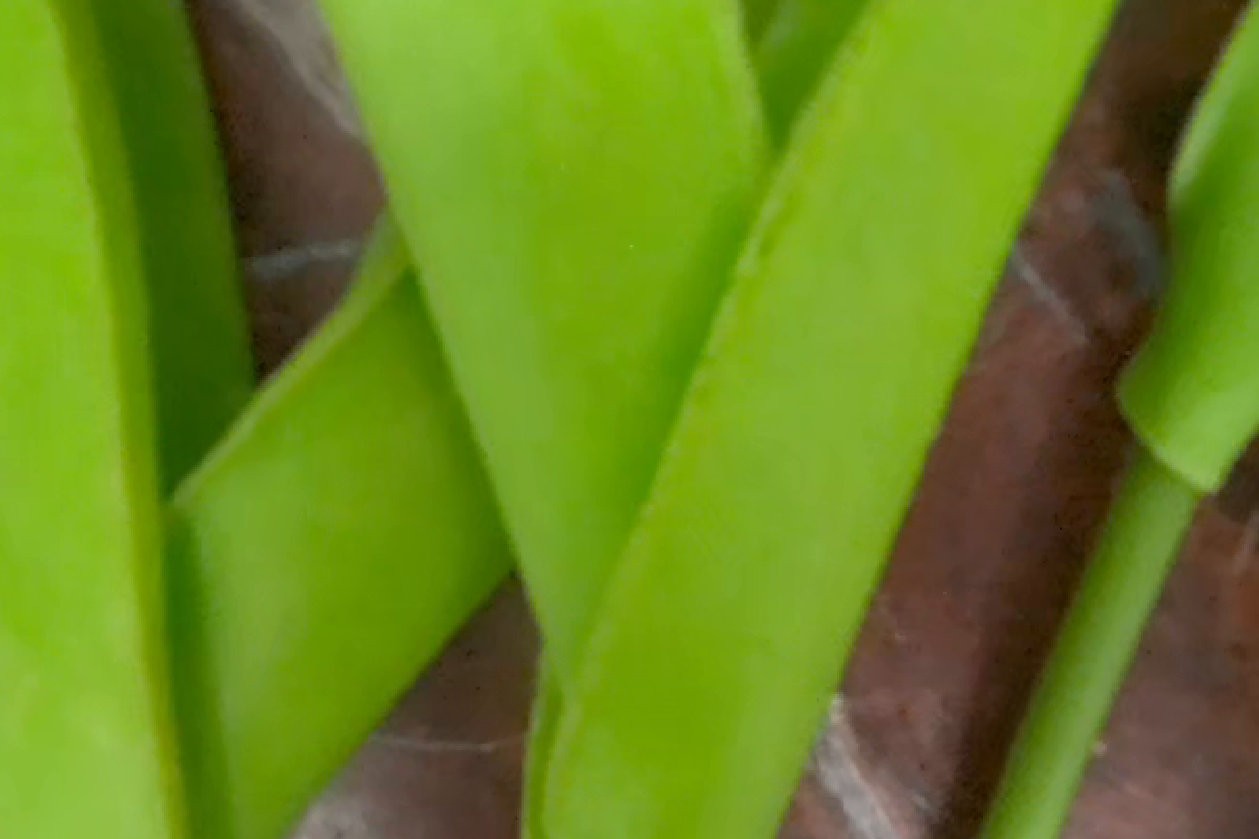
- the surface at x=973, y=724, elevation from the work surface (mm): 0
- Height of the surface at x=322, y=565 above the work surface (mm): 17
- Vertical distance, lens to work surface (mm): 89
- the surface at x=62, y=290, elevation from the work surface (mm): 19
